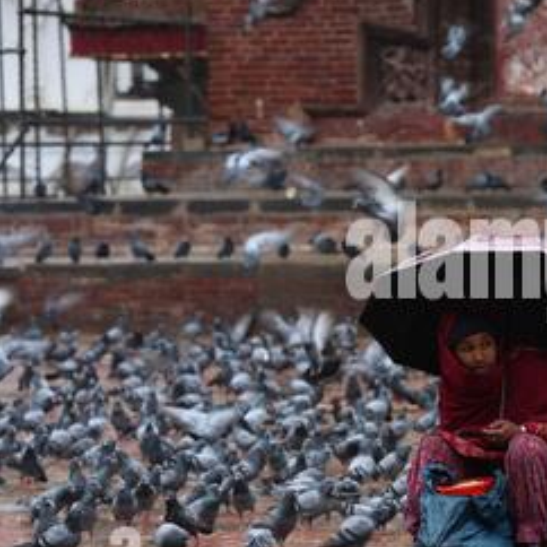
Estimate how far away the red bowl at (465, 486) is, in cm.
1007.8
